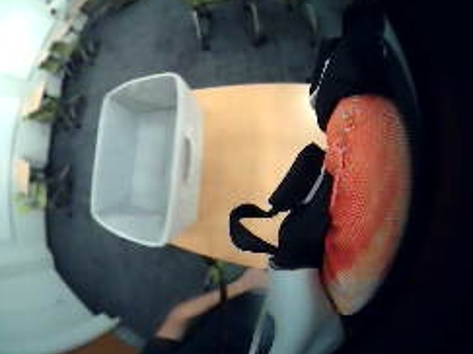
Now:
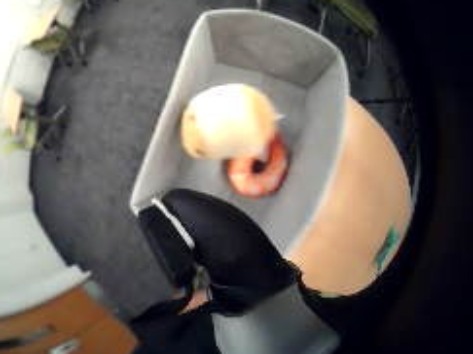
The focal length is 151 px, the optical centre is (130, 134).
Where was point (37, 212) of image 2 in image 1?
[58, 269]
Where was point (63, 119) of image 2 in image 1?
[69, 178]
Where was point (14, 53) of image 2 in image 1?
[15, 125]
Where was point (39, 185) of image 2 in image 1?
[57, 243]
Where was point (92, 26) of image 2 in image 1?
[77, 91]
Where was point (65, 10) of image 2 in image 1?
[51, 82]
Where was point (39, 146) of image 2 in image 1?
[52, 207]
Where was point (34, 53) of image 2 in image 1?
[33, 123]
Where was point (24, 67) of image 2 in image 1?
[26, 136]
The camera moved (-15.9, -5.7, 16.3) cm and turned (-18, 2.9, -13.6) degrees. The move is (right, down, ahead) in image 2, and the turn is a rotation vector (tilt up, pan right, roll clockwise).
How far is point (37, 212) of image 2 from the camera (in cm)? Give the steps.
In image 1: (58, 269)
Lens distortion: too large to triangulate
Depth by eye ≈ 215.8 cm
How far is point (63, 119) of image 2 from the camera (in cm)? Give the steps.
In image 1: (69, 178)
Lens distortion: small
Without the rotation = (69, 178) rotated by (18, -2.9, 13.6) degrees = (59, 114)
Parallax in y = 114 - 119 = -5 px, too small to triangulate
Depth by eye ≈ 188.7 cm
